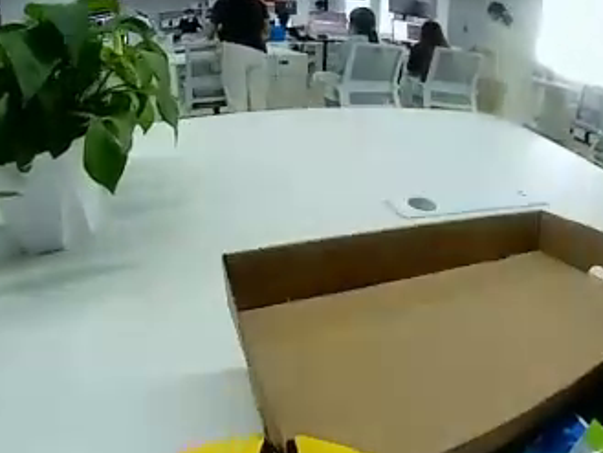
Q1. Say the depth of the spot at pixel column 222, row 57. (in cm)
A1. 256.8

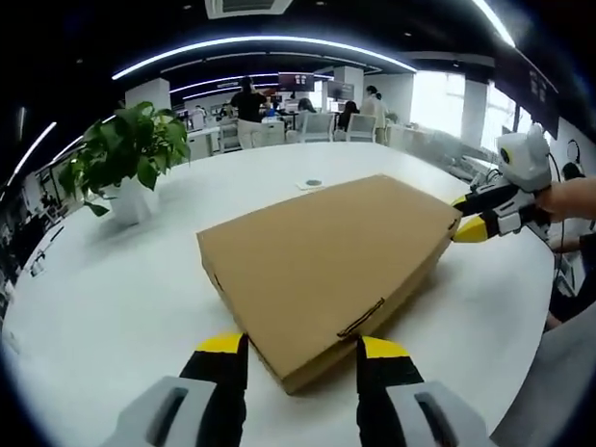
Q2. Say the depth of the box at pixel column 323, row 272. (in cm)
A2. 13.1

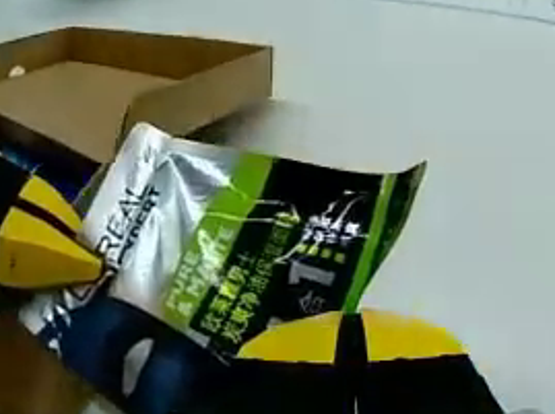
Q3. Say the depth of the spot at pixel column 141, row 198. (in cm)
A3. 18.4

